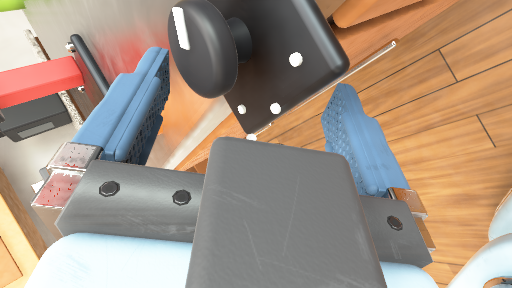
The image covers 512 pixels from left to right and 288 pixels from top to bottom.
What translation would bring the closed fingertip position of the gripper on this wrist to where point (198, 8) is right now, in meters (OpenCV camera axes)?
(-0.019, -0.015, -0.060)

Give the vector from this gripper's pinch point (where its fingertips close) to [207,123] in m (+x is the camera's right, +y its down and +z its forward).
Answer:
(-0.040, 0.016, 0.071)

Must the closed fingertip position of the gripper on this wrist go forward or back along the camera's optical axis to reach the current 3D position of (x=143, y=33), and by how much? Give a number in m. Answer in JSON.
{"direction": "forward", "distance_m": 0.071}

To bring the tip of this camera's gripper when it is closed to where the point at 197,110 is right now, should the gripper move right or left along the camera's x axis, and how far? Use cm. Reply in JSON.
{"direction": "left", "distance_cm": 4.5}

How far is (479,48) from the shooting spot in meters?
0.758

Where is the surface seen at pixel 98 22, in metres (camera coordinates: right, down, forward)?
(-0.188, -0.145, 0.315)

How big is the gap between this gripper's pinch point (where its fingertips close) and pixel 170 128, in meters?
0.160

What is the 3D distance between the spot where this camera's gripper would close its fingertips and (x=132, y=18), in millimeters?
150

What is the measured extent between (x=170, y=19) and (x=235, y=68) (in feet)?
0.113

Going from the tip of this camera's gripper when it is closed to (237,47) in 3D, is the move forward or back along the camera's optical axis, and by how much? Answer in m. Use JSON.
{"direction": "back", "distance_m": 0.042}

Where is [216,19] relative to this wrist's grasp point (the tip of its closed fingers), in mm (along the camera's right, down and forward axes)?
(-12, -12, -60)

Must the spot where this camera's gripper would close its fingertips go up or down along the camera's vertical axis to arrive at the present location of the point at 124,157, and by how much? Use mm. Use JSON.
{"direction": "down", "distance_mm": 38}

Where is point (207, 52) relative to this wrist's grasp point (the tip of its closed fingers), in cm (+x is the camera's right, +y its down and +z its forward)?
(-1.6, -0.1, -5.7)

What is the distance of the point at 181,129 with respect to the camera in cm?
26.1

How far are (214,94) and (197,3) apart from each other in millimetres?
34

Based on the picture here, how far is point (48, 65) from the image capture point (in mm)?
445

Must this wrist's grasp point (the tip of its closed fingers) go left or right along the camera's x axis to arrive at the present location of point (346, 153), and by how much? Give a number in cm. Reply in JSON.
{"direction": "right", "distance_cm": 4.6}

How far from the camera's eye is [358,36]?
29.5cm

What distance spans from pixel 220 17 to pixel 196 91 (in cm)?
3.5

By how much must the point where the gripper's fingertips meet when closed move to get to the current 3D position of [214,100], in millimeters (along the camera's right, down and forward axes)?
(-27, 3, 31)
